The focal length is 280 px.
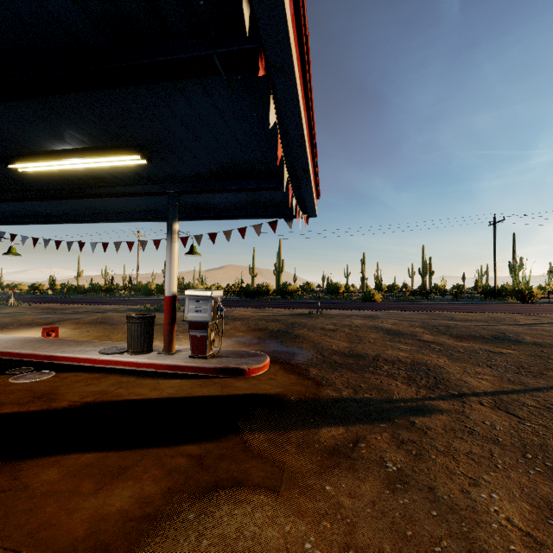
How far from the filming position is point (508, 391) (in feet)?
16.0

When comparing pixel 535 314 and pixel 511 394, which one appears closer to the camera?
pixel 511 394

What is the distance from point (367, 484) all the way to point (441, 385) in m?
3.36

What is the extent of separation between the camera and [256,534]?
2.13 m

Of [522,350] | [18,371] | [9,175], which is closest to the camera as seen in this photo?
[18,371]

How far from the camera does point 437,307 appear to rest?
18.3 metres

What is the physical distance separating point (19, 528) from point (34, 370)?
4750 millimetres

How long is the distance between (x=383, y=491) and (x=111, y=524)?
7.64 ft

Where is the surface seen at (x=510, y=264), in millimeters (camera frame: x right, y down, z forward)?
(34605, -1727, 40938)

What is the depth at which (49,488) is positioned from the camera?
251 cm

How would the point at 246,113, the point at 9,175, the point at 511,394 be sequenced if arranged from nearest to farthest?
the point at 246,113, the point at 511,394, the point at 9,175

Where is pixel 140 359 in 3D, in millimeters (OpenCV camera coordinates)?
(-2997, 1817, 6090)

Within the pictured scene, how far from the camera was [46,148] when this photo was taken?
16.6 ft

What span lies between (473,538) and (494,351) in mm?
7072

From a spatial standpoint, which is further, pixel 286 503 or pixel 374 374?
pixel 374 374

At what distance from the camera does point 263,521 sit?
7.33 ft

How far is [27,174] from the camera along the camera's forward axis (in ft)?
20.7

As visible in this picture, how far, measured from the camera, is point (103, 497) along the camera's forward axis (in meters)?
2.41

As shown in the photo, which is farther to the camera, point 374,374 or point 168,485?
point 374,374

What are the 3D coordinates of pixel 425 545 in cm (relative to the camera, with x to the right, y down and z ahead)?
(111, 200, 205)

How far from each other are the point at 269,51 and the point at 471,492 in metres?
4.43

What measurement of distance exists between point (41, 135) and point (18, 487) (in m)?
5.02

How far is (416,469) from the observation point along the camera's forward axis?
113 inches
